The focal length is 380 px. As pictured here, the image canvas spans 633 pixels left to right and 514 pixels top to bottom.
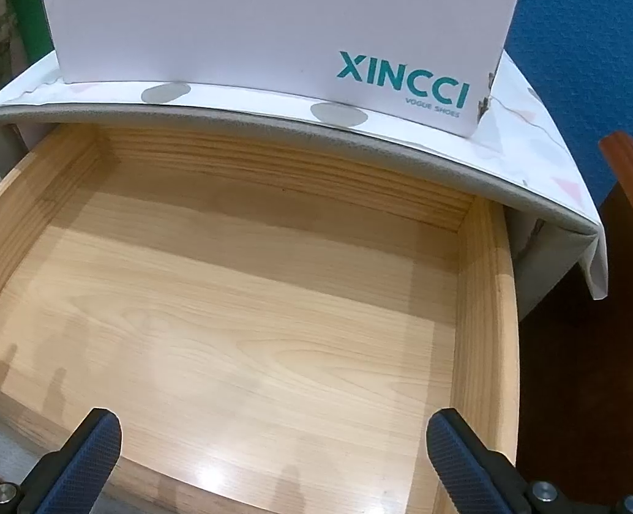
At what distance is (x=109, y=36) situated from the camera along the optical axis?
197 millimetres

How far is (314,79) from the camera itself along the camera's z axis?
0.692 ft

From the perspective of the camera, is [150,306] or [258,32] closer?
[258,32]

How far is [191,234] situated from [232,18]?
0.669 ft

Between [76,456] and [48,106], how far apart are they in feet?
0.868

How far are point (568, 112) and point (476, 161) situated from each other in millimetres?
454

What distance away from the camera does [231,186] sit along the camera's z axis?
37.6 cm

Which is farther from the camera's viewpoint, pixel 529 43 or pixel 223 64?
pixel 529 43

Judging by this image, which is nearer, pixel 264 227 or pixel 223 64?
pixel 223 64

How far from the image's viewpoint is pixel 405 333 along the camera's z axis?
30.5cm

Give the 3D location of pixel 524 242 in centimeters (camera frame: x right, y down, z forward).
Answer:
(15.0, -1.5, 24.4)

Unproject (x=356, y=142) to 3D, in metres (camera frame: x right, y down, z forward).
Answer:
(0.023, -0.064, 0.204)

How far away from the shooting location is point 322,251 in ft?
1.125

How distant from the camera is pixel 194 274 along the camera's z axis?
0.311m

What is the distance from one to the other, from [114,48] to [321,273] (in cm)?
24.8

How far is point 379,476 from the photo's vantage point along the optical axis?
9.16 inches

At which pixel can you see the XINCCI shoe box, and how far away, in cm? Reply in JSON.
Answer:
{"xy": [275, 23], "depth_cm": 18.6}

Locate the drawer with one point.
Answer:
(489,317)

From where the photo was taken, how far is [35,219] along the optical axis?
31.7cm
